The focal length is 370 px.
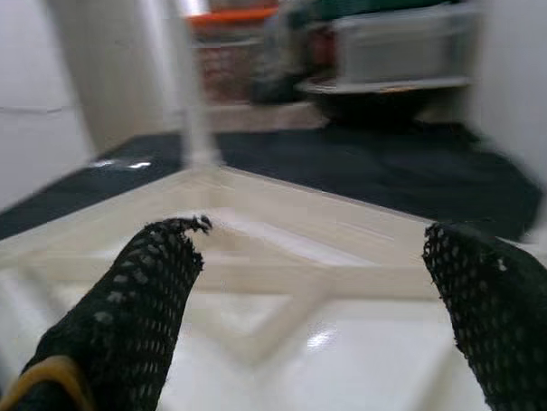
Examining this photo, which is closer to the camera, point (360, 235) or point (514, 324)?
point (514, 324)

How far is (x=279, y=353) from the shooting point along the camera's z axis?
0.879ft

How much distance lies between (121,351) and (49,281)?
340 millimetres

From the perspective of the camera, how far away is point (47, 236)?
39.2cm

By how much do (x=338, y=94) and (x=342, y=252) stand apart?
0.534m

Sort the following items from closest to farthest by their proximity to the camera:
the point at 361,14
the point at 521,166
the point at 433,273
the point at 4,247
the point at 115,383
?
the point at 115,383, the point at 433,273, the point at 4,247, the point at 521,166, the point at 361,14

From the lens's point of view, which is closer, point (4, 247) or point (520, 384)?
point (520, 384)

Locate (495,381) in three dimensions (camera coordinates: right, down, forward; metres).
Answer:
(0.043, 0.034, 0.071)

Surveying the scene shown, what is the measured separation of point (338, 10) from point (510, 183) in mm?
516

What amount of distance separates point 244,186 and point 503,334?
446 mm

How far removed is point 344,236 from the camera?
1.270ft

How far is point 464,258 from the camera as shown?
8.1 centimetres

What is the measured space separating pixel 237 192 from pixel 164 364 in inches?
16.92

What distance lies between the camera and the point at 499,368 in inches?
2.74

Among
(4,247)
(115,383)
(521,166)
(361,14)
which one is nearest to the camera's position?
(115,383)

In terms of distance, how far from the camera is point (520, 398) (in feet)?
0.212

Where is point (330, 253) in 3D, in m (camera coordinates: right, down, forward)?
(0.058, 0.048, 0.377)

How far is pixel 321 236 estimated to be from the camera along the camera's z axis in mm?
398

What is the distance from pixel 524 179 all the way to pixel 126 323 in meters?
0.600

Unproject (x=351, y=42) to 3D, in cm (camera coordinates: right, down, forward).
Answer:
(16.2, -34.2, 76.1)

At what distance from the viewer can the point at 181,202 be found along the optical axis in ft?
1.665

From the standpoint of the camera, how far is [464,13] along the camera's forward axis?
70.5cm

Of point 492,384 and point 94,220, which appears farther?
point 94,220
